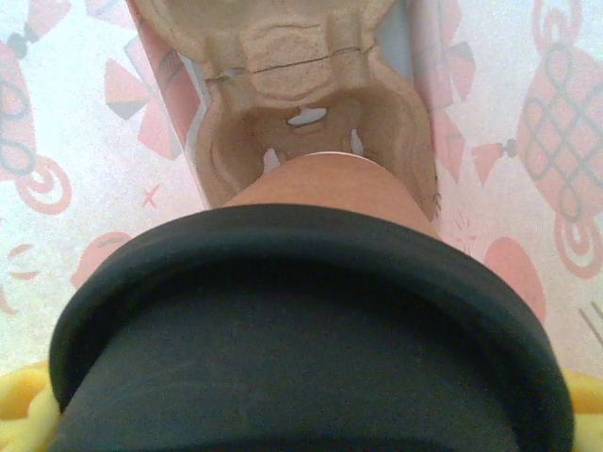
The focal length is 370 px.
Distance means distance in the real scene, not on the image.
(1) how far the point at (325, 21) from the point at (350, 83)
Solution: 3 cm
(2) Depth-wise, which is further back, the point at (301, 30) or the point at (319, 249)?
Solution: The point at (301, 30)
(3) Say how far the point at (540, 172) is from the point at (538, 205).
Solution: 2 cm
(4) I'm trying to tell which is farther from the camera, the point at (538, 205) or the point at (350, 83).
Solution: The point at (538, 205)
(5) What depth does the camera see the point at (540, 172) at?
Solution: 22 cm
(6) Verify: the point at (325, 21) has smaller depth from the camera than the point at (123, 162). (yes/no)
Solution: Yes
